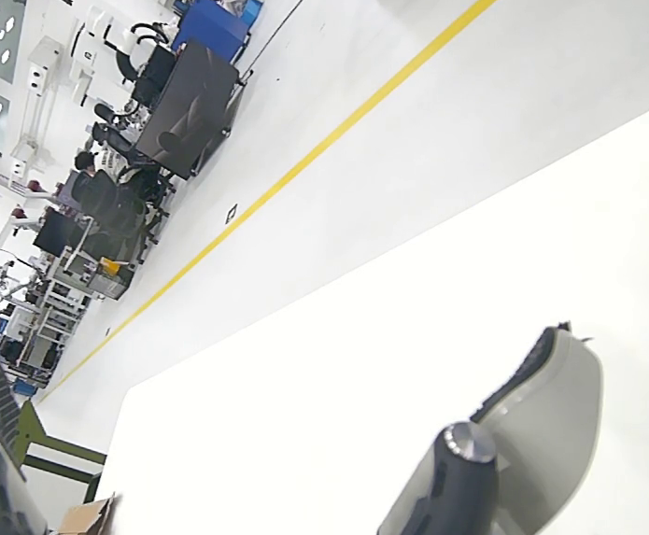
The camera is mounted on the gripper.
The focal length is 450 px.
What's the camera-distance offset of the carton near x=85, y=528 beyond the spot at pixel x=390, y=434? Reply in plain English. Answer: Roughly 32.7 centimeters.
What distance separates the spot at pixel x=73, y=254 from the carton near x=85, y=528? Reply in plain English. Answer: roughly 360.6 centimeters
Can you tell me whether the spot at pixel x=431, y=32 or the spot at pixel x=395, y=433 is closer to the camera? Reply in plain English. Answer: Should be the spot at pixel x=395, y=433.
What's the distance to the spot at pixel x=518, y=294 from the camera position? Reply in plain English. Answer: The spot at pixel x=518, y=294 sits about 30.2 centimeters away.
